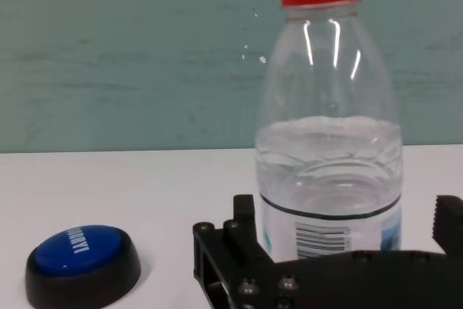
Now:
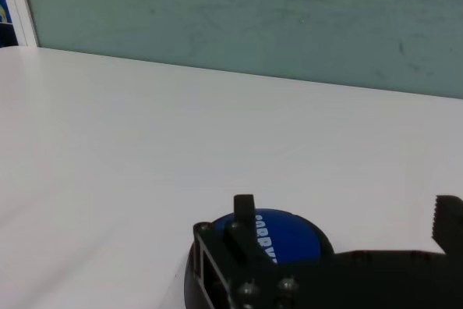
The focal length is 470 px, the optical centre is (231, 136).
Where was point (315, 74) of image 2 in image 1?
[134, 144]
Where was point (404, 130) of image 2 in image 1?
[197, 172]
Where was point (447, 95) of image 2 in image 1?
[229, 147]
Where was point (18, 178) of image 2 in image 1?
out of view
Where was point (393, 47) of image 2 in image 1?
[186, 117]
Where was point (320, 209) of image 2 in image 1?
[132, 228]
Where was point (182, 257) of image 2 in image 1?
[22, 275]
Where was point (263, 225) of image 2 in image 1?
[78, 229]
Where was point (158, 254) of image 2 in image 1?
[3, 278]
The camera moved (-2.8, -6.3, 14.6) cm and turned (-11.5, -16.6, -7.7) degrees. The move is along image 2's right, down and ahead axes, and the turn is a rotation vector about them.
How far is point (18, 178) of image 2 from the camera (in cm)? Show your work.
Same point in image 1: out of view, so can't triangulate
Depth ≈ 40.8 cm
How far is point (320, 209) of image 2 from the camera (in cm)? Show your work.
Same point in image 1: (132, 228)
Lens distortion: small
Without the rotation = (132, 228) rotated by (11.5, 16.6, 7.7) degrees = (265, 127)
Shift in y = 127 - 209 = -82 px
Pixels from centre = 127 - 136 = -9 px
Depth = (focal length × move down - pixels from centre × move ahead) / shift = (470 × (-6.3) - (-9) × 14.6) / (-82) = (-2961 - (-131.4)) / (-82) = -2829.6 / (-82) = 34.5 cm
